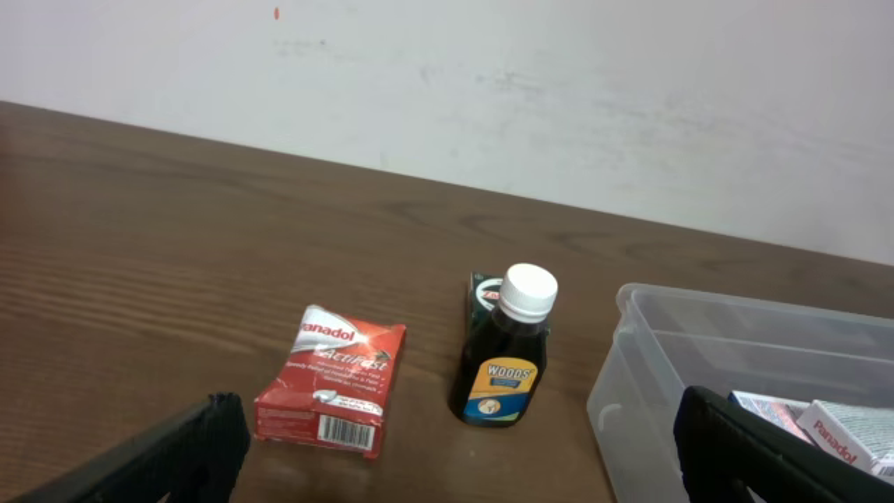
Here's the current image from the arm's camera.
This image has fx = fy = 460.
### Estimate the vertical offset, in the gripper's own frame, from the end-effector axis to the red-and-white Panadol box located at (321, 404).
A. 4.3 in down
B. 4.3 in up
A

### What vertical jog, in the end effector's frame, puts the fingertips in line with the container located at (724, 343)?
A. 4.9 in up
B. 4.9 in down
B

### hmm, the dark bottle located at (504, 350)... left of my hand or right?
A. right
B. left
A

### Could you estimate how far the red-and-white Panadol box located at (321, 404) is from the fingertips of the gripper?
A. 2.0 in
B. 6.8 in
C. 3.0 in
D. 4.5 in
B

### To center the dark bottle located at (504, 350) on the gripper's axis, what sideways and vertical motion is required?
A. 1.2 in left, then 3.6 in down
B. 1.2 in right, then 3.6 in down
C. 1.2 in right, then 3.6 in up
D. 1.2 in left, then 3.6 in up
B

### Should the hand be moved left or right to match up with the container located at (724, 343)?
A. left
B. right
B

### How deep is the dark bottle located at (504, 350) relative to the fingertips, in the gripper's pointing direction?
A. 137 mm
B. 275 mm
A

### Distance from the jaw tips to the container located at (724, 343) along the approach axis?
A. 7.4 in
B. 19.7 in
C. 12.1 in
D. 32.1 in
A

